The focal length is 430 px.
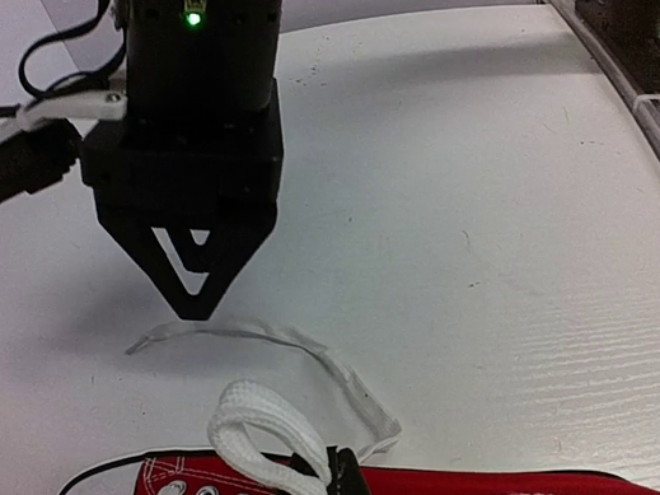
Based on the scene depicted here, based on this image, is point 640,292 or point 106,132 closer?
point 106,132

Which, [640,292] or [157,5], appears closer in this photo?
[157,5]

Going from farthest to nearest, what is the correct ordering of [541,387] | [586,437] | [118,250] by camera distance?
[118,250] > [541,387] > [586,437]

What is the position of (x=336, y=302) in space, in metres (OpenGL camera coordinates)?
(0.003, -0.030, -0.237)

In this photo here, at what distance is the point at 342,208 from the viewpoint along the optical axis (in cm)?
28.3

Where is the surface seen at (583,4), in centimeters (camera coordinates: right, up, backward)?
(28.7, 27.3, -37.8)

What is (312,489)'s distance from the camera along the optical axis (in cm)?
7.2

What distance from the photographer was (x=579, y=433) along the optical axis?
156 mm

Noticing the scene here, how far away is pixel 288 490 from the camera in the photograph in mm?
72

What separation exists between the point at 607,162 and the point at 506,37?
0.22 m

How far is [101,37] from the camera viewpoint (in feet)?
1.98

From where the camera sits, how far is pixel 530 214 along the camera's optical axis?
0.24 meters

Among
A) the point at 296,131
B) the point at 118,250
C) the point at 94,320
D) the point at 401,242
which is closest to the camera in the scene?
the point at 401,242

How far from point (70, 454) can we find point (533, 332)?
268mm

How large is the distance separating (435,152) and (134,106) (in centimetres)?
22.0

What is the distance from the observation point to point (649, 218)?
0.704 ft

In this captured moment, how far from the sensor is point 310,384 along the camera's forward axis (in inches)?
8.17

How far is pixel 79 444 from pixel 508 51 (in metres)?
0.48

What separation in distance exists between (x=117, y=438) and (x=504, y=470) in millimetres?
201

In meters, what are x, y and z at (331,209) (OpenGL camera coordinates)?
(0.001, 0.025, -0.286)

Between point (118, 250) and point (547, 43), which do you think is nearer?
point (118, 250)

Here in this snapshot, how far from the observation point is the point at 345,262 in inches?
9.98

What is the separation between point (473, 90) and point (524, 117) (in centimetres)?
5.8
